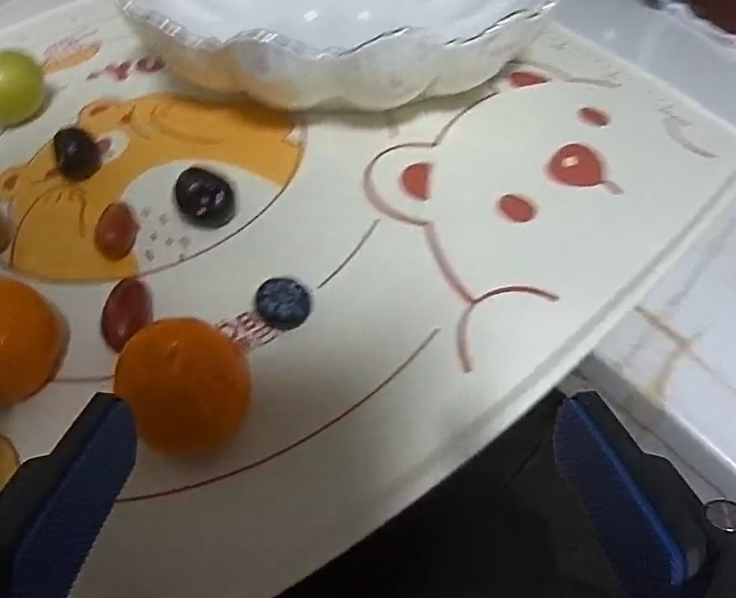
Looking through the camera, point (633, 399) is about 21.2 cm away.
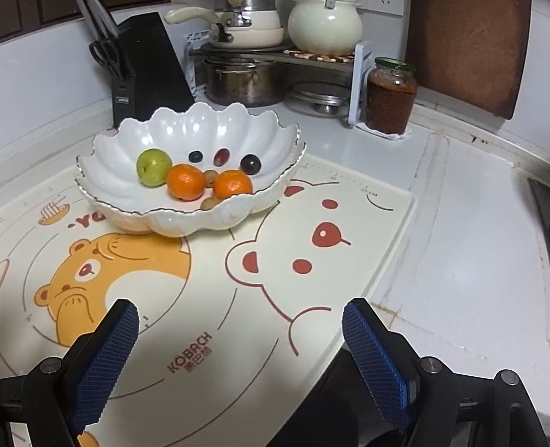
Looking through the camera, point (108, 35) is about 40.5 cm away.
